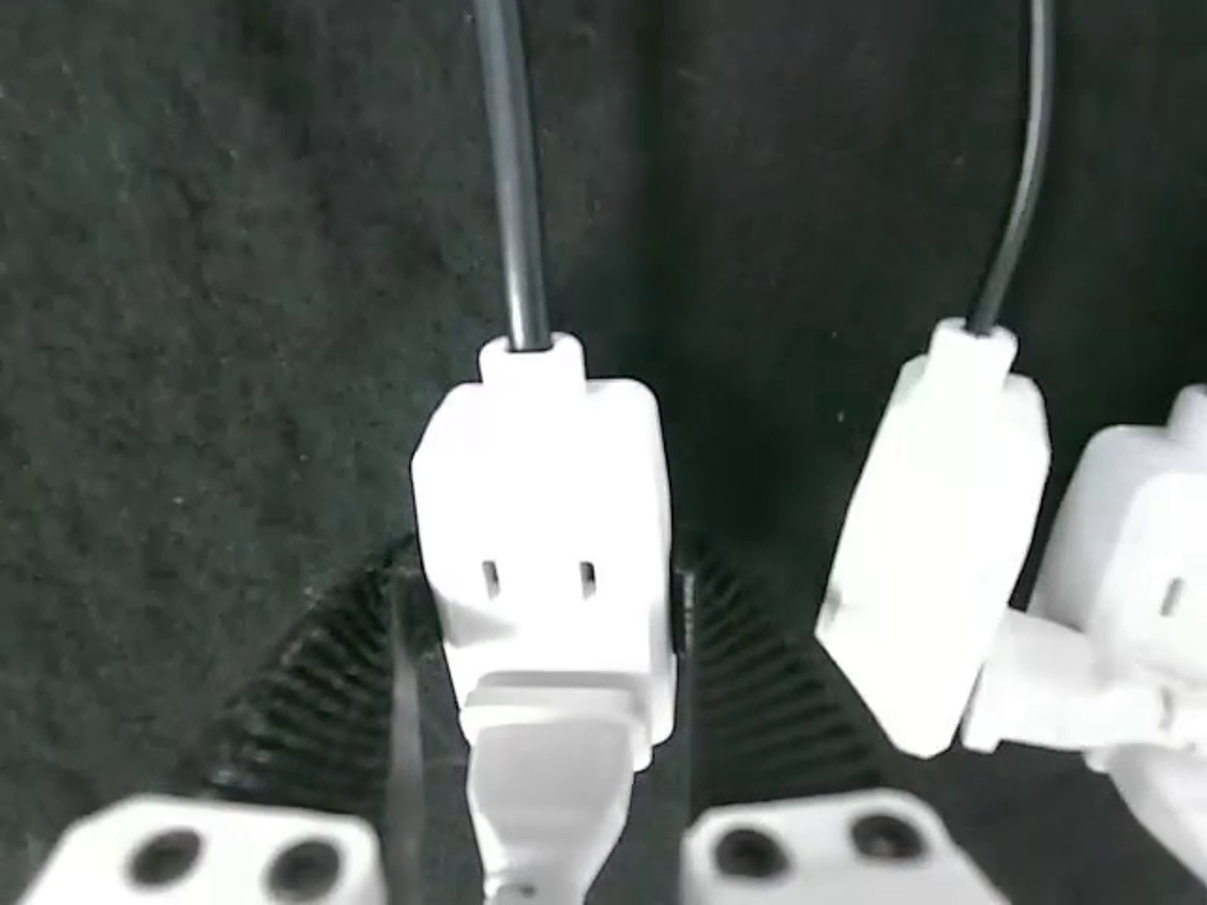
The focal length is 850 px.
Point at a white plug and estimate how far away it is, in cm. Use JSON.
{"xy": [945, 504], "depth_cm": 10.5}
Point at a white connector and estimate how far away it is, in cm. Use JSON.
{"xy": [538, 470], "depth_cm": 10.3}
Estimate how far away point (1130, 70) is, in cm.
10.5
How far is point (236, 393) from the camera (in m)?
0.13
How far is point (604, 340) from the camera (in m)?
0.12
